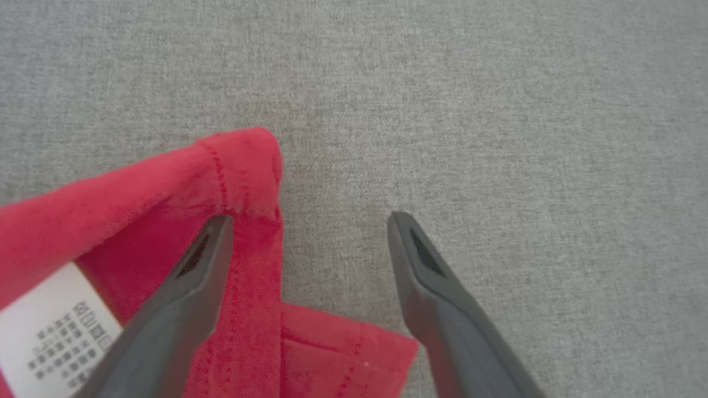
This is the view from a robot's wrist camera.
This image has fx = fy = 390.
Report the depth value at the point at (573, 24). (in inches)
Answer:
I'd say 7.5in.
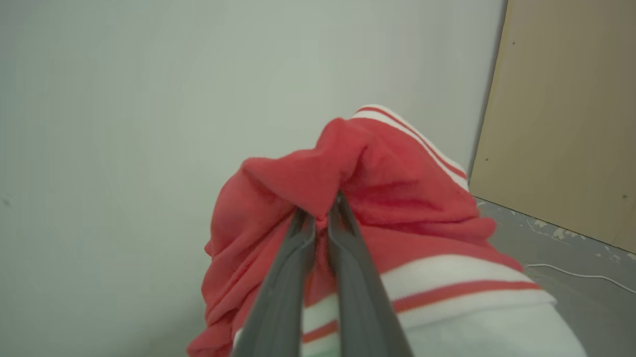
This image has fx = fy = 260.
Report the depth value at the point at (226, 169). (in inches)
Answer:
I'd say 21.2in.
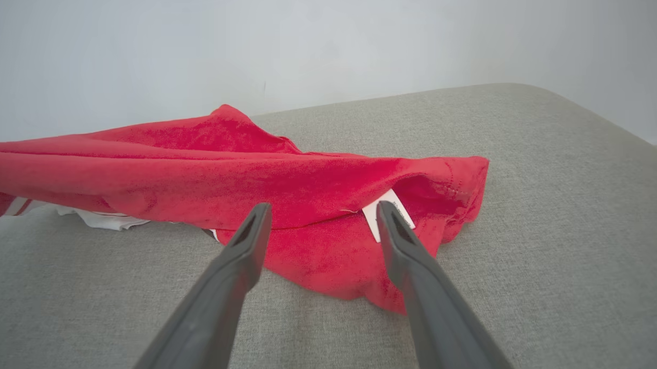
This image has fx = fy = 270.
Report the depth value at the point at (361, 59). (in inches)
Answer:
I'd say 22.3in.
